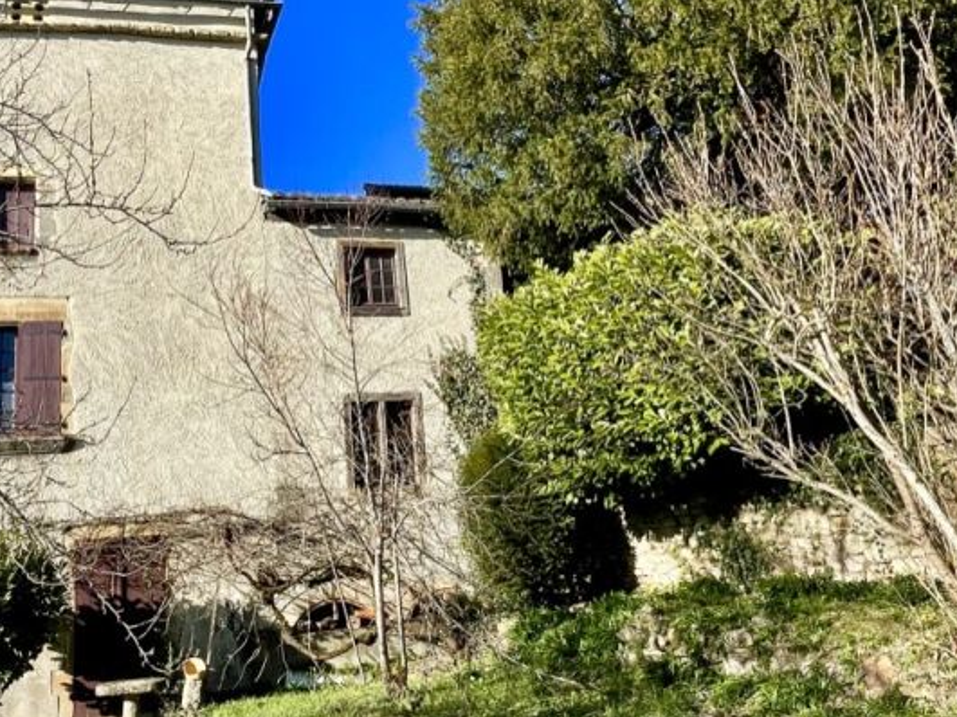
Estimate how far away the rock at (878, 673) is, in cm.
708.6
